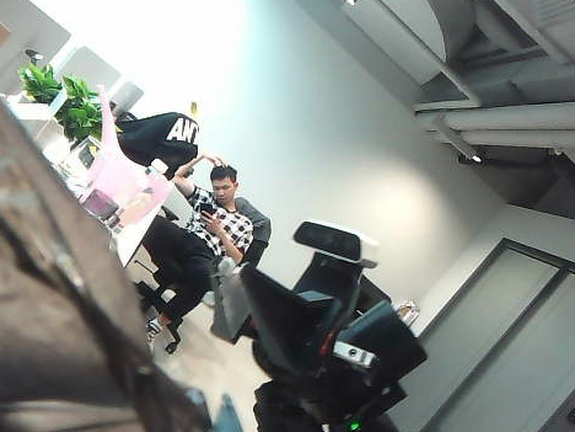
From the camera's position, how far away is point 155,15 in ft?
15.353

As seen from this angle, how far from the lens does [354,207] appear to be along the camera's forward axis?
18.062 feet

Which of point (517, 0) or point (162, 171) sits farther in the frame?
point (517, 0)

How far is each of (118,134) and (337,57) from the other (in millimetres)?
3655

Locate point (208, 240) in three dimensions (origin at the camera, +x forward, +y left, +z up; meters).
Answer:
(3.729, 0.532, -0.165)

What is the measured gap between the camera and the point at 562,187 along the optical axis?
532.0cm

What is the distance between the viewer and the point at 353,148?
5.446 m

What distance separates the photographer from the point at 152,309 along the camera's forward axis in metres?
3.703

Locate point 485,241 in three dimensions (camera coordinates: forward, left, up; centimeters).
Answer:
(583.5, -202.5, -26.0)

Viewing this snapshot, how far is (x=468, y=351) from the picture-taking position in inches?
197.04

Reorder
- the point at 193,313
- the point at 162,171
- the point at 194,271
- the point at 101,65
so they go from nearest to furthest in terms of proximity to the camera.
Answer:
the point at 162,171, the point at 101,65, the point at 194,271, the point at 193,313

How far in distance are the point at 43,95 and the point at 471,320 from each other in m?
4.586

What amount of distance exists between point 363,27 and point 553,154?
2.079 m

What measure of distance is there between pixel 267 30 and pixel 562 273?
3.329 meters

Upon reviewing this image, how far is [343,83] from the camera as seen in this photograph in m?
5.340

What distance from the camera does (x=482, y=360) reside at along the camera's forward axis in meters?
4.848

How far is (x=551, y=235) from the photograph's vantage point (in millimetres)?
5228

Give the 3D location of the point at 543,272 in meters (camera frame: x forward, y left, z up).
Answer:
(5.017, -2.228, -0.488)

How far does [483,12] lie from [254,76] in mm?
2009

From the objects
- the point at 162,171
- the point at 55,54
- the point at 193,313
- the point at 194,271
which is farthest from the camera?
the point at 193,313

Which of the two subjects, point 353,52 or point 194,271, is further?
point 353,52

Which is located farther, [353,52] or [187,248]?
[353,52]

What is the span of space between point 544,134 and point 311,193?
6.835 feet
